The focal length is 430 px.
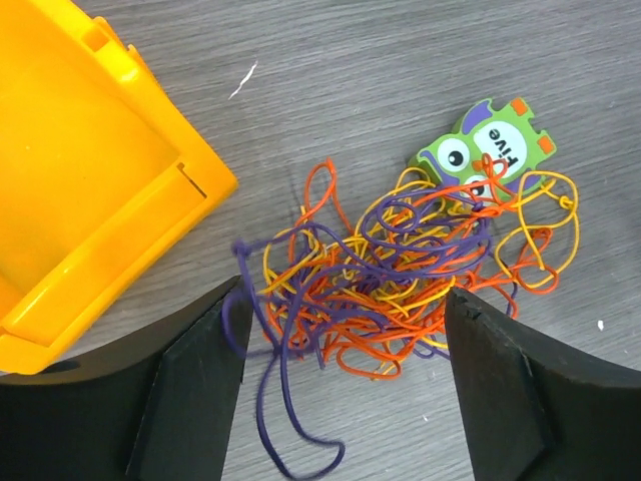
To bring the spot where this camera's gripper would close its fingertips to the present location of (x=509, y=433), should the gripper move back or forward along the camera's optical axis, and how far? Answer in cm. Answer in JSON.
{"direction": "back", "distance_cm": 6.4}

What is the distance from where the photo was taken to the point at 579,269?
235 mm

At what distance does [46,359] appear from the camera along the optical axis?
7.38 inches

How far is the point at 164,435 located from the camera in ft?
0.276

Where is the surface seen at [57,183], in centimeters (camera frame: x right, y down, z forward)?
(-12.9, -2.8, 22.3)

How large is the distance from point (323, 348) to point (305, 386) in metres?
0.021

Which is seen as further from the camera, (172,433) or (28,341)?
(28,341)

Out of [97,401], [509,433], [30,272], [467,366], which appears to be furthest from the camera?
[30,272]

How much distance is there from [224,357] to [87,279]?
94 mm

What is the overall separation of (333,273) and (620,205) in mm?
177

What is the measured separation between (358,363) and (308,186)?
0.315 feet

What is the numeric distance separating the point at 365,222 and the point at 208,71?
11.5 cm

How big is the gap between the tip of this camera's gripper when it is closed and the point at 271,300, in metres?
0.079

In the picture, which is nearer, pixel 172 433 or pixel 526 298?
pixel 172 433

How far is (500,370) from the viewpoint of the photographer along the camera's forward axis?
90 millimetres

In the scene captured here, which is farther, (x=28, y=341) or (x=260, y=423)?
(x=260, y=423)

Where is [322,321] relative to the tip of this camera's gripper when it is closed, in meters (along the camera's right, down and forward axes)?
(-0.008, 0.020, 0.060)

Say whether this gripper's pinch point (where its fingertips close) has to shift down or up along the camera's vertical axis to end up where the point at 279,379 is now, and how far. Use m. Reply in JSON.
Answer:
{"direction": "down", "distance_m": 0.052}

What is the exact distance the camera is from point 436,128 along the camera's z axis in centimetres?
23.8

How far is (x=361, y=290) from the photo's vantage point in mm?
205

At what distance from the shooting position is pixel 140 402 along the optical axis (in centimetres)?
7.5

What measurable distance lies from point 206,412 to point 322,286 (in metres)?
0.108

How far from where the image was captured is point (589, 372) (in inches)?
2.68

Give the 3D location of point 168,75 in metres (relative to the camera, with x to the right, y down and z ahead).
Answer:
(-0.079, -0.086, 0.232)

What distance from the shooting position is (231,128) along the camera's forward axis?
23.2cm

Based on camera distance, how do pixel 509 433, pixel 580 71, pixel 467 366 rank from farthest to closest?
1. pixel 580 71
2. pixel 467 366
3. pixel 509 433

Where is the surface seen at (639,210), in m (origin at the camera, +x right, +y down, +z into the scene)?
(0.190, -0.018, 0.240)
